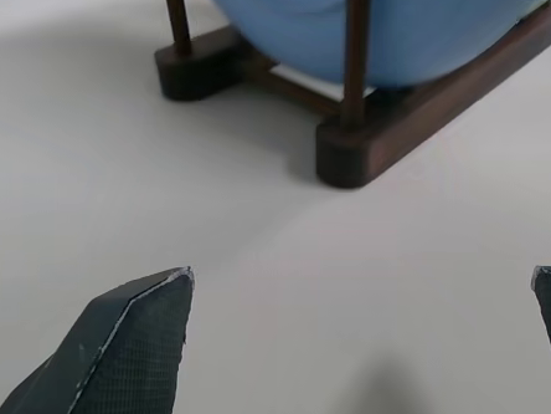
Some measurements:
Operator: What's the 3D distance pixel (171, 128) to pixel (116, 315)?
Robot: around 16.8 centimeters
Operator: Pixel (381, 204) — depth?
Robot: around 18.4 centimeters
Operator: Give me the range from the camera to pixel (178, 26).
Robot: around 23.8 centimeters
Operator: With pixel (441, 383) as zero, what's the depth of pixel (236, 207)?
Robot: around 6.4 centimeters
